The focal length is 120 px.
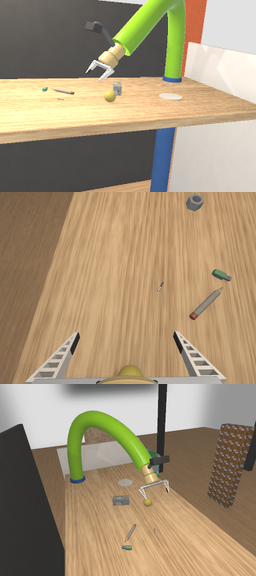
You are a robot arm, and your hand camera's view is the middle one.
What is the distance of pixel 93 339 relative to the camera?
0.678ft

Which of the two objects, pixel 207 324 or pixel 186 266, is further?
pixel 186 266

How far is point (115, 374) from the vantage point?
192mm

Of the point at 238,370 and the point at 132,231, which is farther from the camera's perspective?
the point at 132,231

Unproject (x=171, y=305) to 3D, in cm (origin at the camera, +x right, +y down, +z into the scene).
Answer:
(8.2, 3.2, 22.6)

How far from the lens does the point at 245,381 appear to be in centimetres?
19.0

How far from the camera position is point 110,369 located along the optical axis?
194 millimetres

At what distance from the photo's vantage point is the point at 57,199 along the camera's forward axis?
124.2 cm

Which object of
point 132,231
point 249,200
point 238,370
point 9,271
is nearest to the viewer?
point 238,370

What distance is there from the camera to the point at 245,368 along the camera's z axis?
196mm

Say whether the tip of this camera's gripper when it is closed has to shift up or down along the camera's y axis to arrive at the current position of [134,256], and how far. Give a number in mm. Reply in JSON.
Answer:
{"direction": "up", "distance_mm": 116}

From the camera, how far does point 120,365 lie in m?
0.20

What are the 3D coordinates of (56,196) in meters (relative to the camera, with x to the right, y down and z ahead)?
(-0.745, -0.944, 1.254)

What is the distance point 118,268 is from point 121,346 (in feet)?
0.48

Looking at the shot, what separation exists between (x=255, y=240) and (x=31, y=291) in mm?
1253

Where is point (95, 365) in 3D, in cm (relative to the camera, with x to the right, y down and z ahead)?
(-5.3, 12.5, 19.5)

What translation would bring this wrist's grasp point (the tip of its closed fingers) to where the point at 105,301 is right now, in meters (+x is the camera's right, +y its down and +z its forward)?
(-0.041, -0.024, 0.099)

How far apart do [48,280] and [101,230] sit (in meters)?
0.15

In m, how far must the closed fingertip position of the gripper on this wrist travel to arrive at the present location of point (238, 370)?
0.21

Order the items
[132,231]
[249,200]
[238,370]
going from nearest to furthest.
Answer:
[238,370], [132,231], [249,200]

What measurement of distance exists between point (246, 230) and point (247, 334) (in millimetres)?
233

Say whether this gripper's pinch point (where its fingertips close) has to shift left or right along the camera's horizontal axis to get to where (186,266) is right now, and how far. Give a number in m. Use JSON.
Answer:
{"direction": "right", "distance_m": 0.122}

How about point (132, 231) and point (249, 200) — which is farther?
point (249, 200)

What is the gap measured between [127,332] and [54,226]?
1332mm

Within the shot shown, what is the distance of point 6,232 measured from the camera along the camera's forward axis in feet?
3.65

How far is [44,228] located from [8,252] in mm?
376

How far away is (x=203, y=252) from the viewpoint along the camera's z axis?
0.26 m
